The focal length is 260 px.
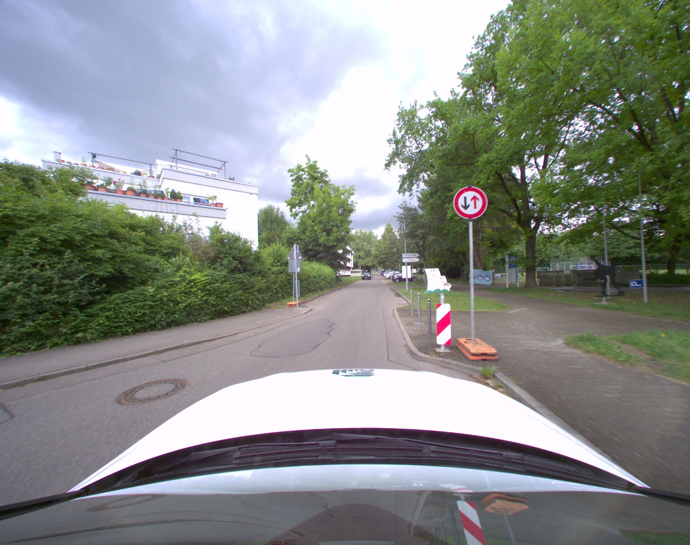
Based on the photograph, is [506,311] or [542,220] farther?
[542,220]

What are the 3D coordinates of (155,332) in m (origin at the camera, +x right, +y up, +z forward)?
(-5.35, -1.66, 7.10)

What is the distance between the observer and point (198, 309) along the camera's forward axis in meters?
8.43

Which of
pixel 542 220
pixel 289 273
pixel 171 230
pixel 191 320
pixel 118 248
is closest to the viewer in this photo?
pixel 118 248

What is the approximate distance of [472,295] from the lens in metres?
17.1

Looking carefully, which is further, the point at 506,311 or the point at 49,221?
the point at 506,311

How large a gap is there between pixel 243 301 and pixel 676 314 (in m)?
16.0

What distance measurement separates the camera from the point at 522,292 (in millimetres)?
18514

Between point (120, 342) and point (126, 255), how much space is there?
2.20 meters

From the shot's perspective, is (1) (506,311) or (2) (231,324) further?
(1) (506,311)

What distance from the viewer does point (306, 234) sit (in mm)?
28587

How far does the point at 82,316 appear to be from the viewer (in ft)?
18.8

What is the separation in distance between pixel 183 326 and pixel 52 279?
3121 millimetres

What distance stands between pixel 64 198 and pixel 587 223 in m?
24.0

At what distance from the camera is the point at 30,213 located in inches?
218

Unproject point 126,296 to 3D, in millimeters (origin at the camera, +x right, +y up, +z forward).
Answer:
(-5785, -645, 6692)

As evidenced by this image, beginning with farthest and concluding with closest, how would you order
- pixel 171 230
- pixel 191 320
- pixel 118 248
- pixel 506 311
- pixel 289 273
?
pixel 289 273
pixel 506 311
pixel 171 230
pixel 191 320
pixel 118 248

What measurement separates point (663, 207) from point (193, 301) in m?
16.2

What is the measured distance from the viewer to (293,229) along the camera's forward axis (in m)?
29.4

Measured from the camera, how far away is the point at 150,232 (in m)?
8.23

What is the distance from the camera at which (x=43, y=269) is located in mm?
5259

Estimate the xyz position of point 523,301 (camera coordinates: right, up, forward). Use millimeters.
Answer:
(9341, -1636, 13910)

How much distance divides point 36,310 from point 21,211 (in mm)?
1969
